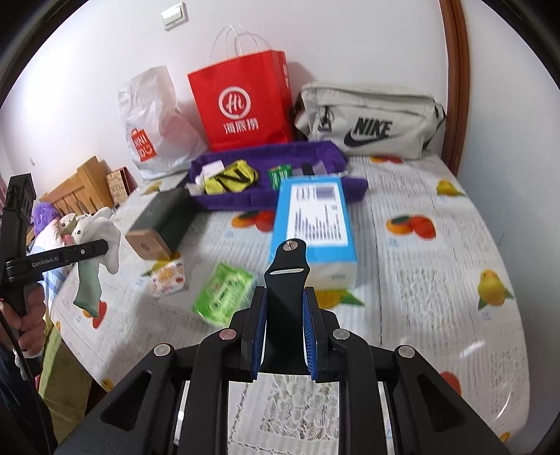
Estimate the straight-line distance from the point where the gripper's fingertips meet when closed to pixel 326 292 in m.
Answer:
0.12

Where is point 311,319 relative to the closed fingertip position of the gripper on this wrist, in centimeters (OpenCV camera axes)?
(1.0, -0.2, -4.3)

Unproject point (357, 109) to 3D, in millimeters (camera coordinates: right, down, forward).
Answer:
(163, -286, 399)

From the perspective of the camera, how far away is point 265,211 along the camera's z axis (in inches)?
14.27

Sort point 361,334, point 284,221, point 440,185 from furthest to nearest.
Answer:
point 440,185
point 284,221
point 361,334

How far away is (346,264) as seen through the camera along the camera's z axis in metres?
0.20

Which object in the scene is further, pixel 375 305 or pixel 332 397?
pixel 375 305

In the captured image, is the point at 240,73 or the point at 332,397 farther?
the point at 240,73

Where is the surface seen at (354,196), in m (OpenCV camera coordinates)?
(0.116, -0.068, 0.342)

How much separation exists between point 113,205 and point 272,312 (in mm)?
1162

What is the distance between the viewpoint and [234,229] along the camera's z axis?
34.3 centimetres

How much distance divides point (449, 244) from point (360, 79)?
48.8cm

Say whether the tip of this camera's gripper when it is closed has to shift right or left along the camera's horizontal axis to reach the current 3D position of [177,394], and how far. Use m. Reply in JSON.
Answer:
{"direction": "left", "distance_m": 0.037}

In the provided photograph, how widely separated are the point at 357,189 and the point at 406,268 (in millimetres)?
155

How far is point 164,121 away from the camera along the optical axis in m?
0.43

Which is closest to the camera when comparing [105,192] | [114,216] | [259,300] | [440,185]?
[259,300]

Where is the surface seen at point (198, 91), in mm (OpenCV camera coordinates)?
(-220, -376, 430)

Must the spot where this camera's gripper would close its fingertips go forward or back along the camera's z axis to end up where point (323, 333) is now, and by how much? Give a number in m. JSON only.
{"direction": "back", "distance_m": 0.053}

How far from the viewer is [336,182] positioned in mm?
291

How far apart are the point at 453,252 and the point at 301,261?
256 millimetres

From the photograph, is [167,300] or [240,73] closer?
[167,300]

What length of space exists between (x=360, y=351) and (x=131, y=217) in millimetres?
566

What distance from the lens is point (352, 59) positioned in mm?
410

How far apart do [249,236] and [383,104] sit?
41.5 centimetres

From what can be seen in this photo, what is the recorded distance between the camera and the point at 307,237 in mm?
226

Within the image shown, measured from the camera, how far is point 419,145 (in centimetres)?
41.5

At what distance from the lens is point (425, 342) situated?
171 mm
